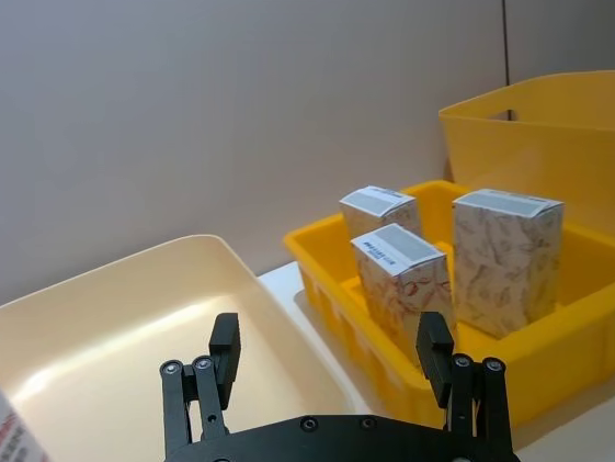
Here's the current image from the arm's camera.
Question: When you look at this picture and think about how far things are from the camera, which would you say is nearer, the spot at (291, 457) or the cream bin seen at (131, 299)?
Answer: the spot at (291, 457)

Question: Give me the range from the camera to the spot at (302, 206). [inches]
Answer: roughly 20.0 inches

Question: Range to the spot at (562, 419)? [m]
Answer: roughly 0.246 meters

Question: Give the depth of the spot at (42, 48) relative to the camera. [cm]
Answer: roughly 36.9 centimeters

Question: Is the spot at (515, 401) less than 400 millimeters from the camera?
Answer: yes

